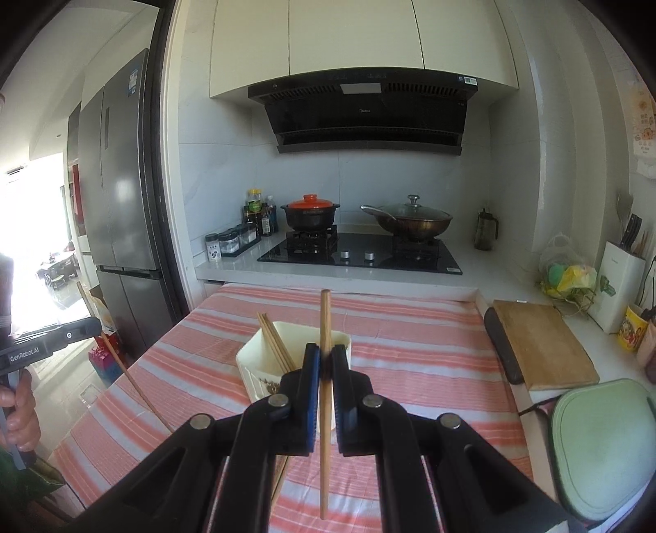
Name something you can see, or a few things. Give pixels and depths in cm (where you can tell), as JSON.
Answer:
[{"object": "gas hob", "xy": [361, 254], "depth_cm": 95.2}, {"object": "fridge", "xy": [119, 205], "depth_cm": 84.9}, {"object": "wooden cutting board", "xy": [541, 345]}, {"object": "wok", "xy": [412, 222], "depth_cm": 81.9}, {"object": "red-lidded pot", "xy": [310, 213], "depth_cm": 96.9}, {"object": "green board", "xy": [603, 443]}]

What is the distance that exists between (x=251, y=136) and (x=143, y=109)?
678 millimetres

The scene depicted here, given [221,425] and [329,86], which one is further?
[329,86]

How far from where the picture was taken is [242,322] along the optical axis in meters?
0.661

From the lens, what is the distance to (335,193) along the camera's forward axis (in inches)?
48.72

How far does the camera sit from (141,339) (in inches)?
48.74

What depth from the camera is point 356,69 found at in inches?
25.72

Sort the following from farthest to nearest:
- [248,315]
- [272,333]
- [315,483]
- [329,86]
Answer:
[329,86]
[248,315]
[272,333]
[315,483]

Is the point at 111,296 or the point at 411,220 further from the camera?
the point at 111,296

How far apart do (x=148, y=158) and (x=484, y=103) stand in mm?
1474

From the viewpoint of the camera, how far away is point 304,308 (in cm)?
72.2

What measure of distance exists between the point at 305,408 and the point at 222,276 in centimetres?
91.5

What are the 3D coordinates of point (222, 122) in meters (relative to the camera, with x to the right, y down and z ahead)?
(-0.470, -0.748, 0.926)

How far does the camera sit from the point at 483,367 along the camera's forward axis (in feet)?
1.489

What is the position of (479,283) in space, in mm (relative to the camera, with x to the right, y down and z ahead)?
(505, 0, 703)

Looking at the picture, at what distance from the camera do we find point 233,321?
26.27 inches

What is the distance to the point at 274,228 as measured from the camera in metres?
1.327

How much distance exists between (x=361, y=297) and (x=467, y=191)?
2.713 feet
